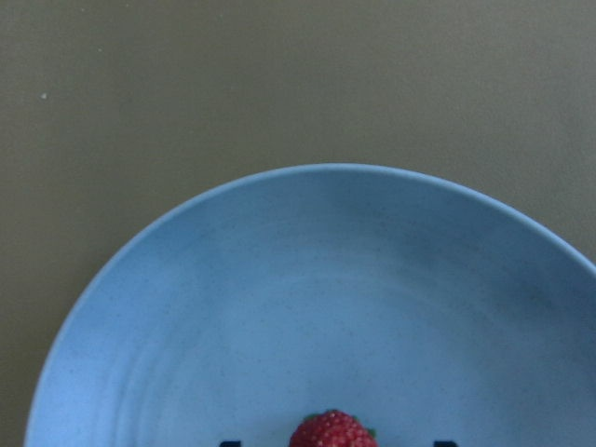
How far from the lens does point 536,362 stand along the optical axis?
0.144 meters

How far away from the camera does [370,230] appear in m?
0.157

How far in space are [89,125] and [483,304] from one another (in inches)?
7.22

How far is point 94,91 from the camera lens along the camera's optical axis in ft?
0.654

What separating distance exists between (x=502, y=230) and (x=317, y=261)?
0.066m

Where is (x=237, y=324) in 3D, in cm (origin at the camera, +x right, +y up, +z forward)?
(-2.5, -4.1, 17.2)

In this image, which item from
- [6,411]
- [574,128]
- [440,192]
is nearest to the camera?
[440,192]

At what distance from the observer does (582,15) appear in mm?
160

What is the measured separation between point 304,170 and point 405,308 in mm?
65

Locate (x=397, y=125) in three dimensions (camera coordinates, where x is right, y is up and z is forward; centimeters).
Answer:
(3.9, 3.8, 17.0)

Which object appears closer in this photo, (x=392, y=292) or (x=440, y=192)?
(x=440, y=192)

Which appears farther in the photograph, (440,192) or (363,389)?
(363,389)

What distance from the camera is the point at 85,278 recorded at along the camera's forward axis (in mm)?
193

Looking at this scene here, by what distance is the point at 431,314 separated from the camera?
0.158m

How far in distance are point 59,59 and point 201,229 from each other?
122 mm

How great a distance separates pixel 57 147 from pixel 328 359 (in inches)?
6.15

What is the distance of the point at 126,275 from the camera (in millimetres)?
157

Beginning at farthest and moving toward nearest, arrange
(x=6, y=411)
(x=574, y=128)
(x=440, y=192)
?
1. (x=6, y=411)
2. (x=574, y=128)
3. (x=440, y=192)

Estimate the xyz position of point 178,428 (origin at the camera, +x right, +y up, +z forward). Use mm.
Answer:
(-48, -82, 171)

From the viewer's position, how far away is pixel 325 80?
0.178m

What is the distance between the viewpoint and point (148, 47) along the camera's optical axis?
0.195 metres

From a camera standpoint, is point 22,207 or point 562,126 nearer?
point 562,126

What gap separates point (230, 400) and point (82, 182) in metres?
0.117
